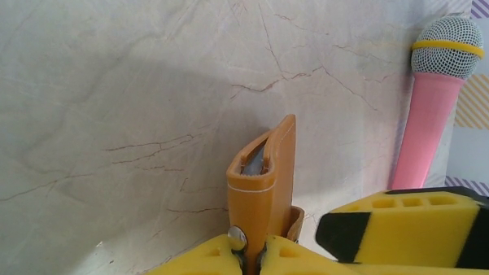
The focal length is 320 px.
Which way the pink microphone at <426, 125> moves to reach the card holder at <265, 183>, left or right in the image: left.
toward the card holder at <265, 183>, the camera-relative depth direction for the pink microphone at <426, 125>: closer
